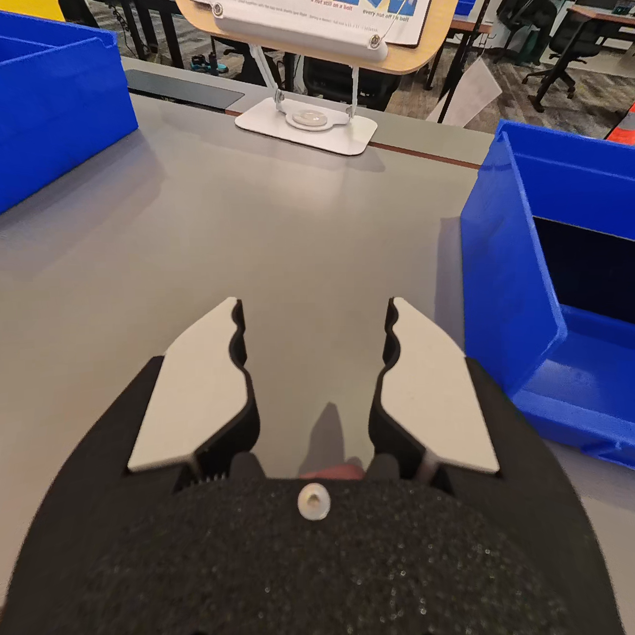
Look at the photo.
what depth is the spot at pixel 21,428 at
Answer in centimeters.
16.5 centimeters

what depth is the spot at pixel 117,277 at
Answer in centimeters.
24.1 centimeters

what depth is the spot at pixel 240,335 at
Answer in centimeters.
10.0 centimeters

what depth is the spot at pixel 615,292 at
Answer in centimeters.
24.4 centimeters

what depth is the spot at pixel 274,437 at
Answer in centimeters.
17.6 centimeters

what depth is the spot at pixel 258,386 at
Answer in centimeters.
19.5 centimeters

